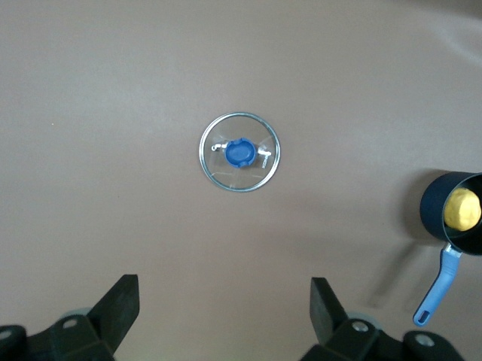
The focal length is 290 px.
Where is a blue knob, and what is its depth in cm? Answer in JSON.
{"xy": [239, 152], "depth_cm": 58.3}
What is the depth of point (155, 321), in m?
0.67
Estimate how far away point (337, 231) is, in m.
0.66
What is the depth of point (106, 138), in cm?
62.1
